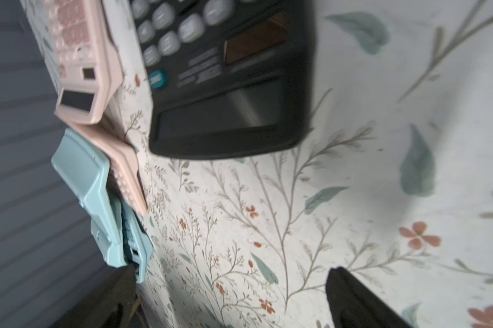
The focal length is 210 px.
How far does the pink calculator @ 88,60 sit to either side of the jaws?
0.141 m left
What left-right shift would put the TCP in line with the black calculator @ 226,25?
0.004 m left
Tool tip moves 0.03 m along its heading. Still short of the black calculator @ 226,25 afterwards?
yes
Tell me whether the jaws would still fall short of the pink calculator @ 88,60 once pushed 0.36 m along their axis.
no
Figure out if the end effector must move up or down in its own image frame to point at the pink calculator @ 88,60.
up
In the tool frame, what's the up-or-down component of the offset to the black calculator @ 226,25 from the tool axis?
0.095 m up
